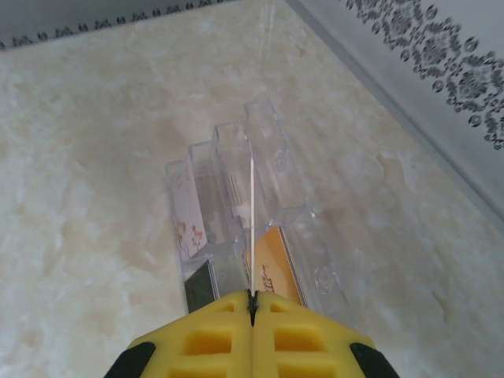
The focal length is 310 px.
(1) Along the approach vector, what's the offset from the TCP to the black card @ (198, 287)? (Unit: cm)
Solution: The black card @ (198, 287) is 12.1 cm ahead.
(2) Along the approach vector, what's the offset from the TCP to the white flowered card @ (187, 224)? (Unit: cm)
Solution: The white flowered card @ (187, 224) is 16.6 cm ahead.
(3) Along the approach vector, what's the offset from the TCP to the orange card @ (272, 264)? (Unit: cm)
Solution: The orange card @ (272, 264) is 9.6 cm ahead.
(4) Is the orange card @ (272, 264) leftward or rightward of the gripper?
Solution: Right for the orange card @ (272, 264).
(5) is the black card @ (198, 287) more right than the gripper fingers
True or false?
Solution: false
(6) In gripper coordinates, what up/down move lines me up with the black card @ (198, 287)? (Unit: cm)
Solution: In the gripper's own frame, the vertical correction needed to align with the black card @ (198, 287) is 10.3 cm down.
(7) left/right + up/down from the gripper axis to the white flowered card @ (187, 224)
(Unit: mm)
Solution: The in-plane displacement from the gripper axis to the white flowered card @ (187, 224) amounts to 57 mm left and 73 mm down.
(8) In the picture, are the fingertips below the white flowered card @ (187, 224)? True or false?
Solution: True.
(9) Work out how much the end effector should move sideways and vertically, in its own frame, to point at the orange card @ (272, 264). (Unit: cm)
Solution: The in-plane displacement from the gripper axis to the orange card @ (272, 264) amounts to 1.3 cm right and 6.0 cm down.
